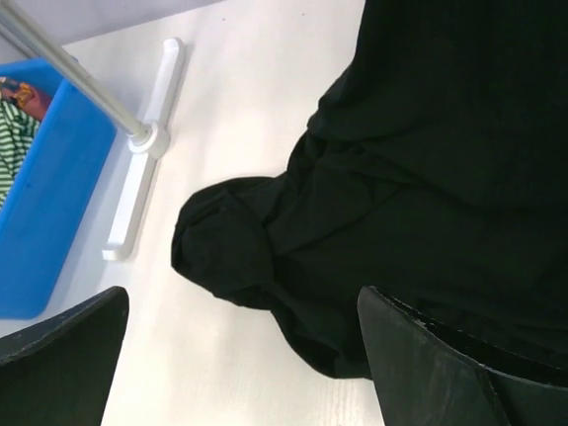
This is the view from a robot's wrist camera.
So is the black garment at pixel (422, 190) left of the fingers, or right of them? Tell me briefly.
Right, that's it.
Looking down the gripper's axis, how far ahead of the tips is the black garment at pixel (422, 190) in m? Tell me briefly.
0.167 metres more.
